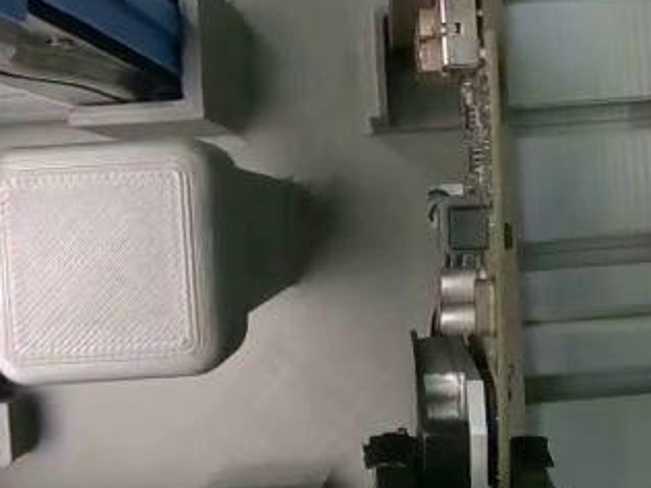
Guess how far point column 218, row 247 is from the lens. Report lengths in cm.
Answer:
approximately 10 centimetres
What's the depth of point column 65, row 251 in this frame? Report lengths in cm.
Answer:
approximately 10 centimetres
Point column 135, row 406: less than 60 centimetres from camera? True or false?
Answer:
true
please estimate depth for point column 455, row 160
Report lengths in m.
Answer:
approximately 0.23 metres
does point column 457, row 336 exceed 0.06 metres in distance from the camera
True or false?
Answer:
true
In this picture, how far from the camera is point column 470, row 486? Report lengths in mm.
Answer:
approximately 134 millimetres
